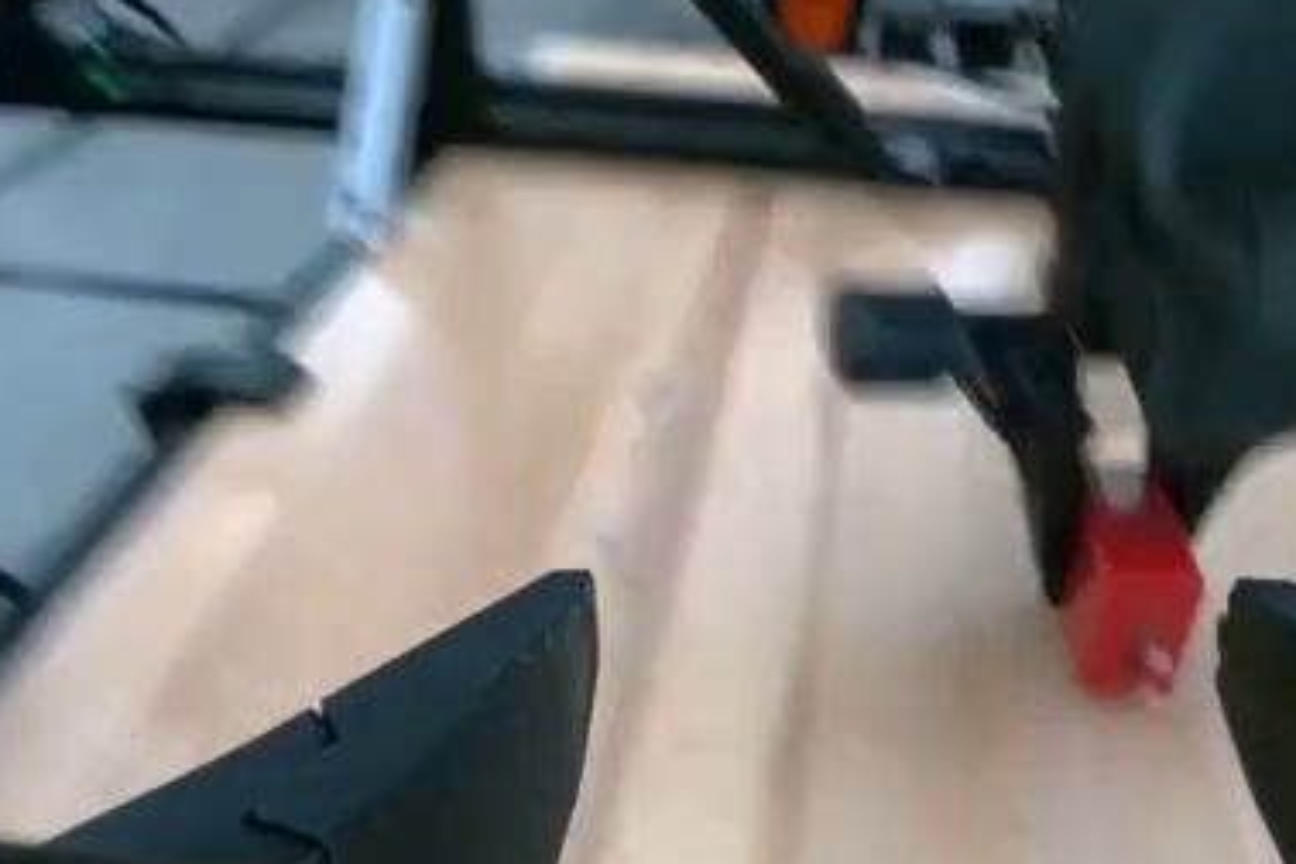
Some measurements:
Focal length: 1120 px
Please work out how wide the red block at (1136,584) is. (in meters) About 0.033 m.
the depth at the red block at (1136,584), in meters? About 0.307 m.
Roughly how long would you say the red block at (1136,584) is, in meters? About 0.062 m.
